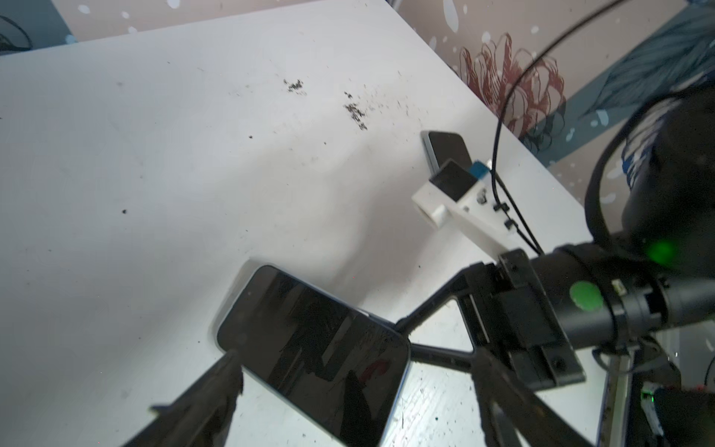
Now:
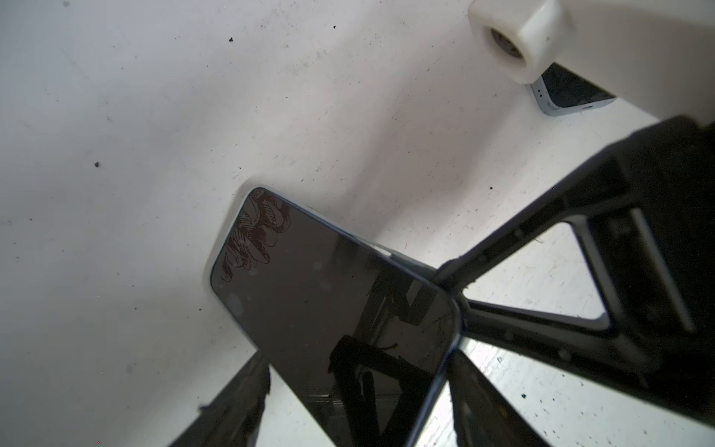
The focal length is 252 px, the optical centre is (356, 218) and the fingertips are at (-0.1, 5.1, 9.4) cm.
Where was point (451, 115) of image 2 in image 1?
[404, 222]
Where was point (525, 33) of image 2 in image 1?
[434, 215]
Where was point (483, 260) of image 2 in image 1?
[418, 317]
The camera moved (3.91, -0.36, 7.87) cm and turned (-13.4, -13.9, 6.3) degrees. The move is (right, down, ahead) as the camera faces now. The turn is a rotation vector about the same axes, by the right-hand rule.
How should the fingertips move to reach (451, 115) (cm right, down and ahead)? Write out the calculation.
Same point in image 1: (404, 222)
Lens distortion: small, but non-square pixels can throw off triangulation
Depth by eye ≈ 21.7 cm
Right of the camera ≈ 8.3 cm
Down from the camera ≈ -8.2 cm
Offset = (right, down, depth) - fingertips = (8.3, -8.2, 21.7) - (-0.1, 5.1, 9.4) = (8.4, -13.3, 12.3) cm
If I closed now, would that point be between the fingertips? no
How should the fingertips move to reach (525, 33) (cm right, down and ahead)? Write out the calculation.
Same point in image 1: (434, 215)
Lens distortion: small, but non-square pixels can throw off triangulation
Depth by eye ≈ 8.3 cm
Right of the camera ≈ 5.6 cm
Down from the camera ≈ -5.7 cm
Offset = (right, down, depth) - fingertips = (5.6, -5.7, 8.3) - (-0.1, 5.1, 9.4) = (5.7, -10.8, -1.1) cm
If I closed now, would that point be between the fingertips? no
